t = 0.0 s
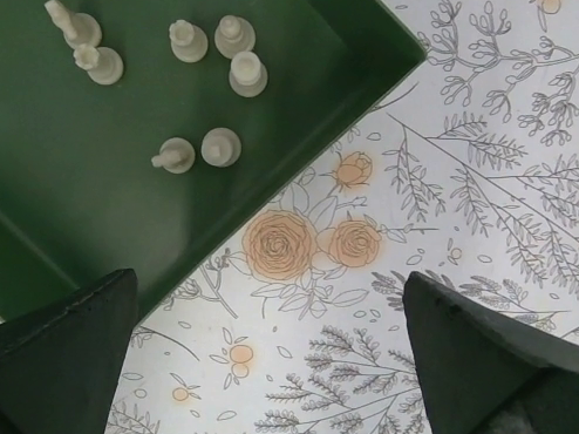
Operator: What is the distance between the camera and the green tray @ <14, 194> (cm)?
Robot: 23.2 cm
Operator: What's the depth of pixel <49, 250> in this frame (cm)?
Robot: 23.8 cm
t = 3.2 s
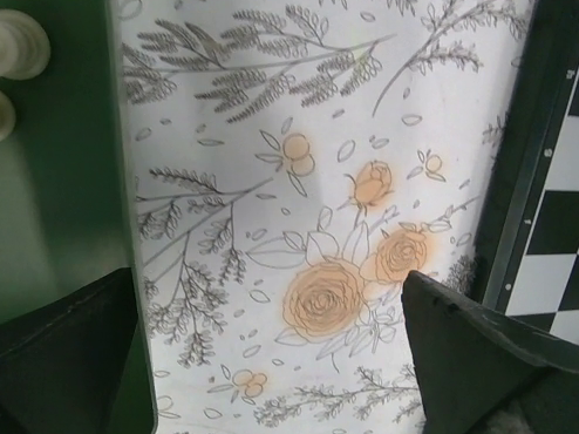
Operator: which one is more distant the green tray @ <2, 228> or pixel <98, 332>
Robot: The green tray @ <2, 228>
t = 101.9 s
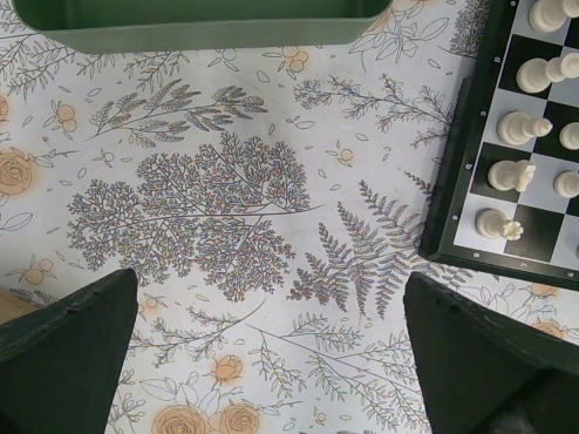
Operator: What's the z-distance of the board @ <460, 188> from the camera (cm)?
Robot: 28.0 cm
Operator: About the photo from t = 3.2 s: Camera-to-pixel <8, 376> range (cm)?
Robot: 7.5 cm
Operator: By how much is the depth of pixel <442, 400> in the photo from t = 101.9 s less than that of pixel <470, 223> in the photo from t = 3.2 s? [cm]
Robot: 10.3 cm
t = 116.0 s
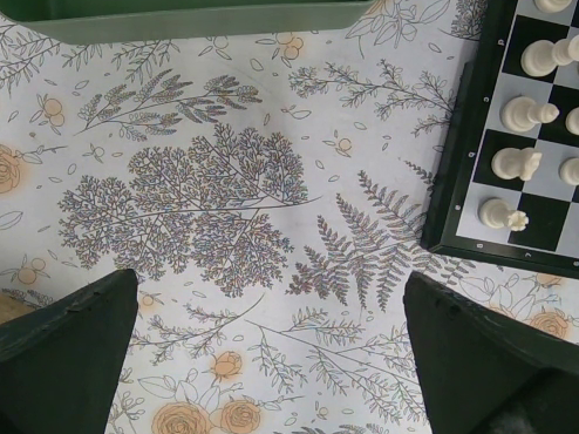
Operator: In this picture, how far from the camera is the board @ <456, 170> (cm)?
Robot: 27.1 cm
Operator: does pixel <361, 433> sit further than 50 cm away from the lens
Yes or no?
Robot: No
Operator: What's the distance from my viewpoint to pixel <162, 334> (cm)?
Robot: 29.4 cm
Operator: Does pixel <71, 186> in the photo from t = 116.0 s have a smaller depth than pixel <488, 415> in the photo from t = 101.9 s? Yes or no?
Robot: No
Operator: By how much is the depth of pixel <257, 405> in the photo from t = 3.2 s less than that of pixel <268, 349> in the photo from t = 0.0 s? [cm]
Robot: 4.0 cm
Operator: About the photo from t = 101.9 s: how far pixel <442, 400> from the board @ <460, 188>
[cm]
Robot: 18.8 cm
